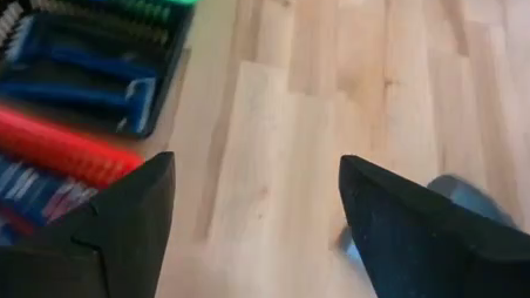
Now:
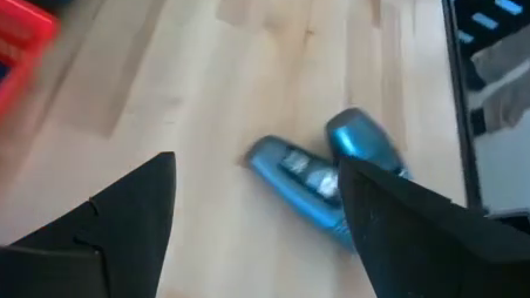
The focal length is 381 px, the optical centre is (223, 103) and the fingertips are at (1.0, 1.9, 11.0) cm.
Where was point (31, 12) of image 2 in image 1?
[117, 153]
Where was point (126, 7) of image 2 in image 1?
[200, 101]
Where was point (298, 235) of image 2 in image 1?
out of view
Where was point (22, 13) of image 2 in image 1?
[113, 158]
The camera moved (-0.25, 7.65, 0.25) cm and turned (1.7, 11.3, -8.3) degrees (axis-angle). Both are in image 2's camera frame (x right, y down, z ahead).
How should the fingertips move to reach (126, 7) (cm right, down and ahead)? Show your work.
Match in image 1: (200, 101)
Lens distortion: small
With the camera's turn undone = (200, 101) rotated by (-1.7, -11.3, 8.3) degrees = (123, 103)
Disparity in y = 103 - 7 = 96 px
Pixels from centre = 103 - 103 = 0 px
Depth = (focal length * move down - pixels from centre * move ahead) / disparity = (381 * 7.65 - 0 * 0.25) / 96 = (2914.65 - 0) / 96 = 2914.65 / 96 = 30.4 cm
Right of the camera = (x - centre x) * depth / focal length = (126 - 223) * 30.4 / 381 = -7.7 cm
Down from the camera = (y - centre y) * depth / focal length = (7 - 103) * 30.4 / 381 = -7.7 cm
From the fingertips = (right, down, depth) - fingertips = (-7.7, -7.7, 30.4) - (1.0, 1.9, 11.0) = (-8.7, -9.6, 19.4) cm
Would the fingertips close on that exact spot? no
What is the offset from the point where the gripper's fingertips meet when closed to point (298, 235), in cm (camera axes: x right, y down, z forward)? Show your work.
Match in image 1: out of view, so can't triangulate
Estimated depth: about 27.4 cm
Right of the camera = (x - centre x) * depth / focal length = (298 - 223) * 27.4 / 381 = 5.4 cm
Down from the camera = (y - centre y) * depth / focal length = (235 - 103) * 27.4 / 381 = 9.5 cm
From the fingertips = (right, down, depth) - fingertips = (5.4, 9.5, 27.4) - (1.0, 1.9, 11.0) = (4.4, 7.6, 16.4) cm
Would the fingertips close on that exact spot? no
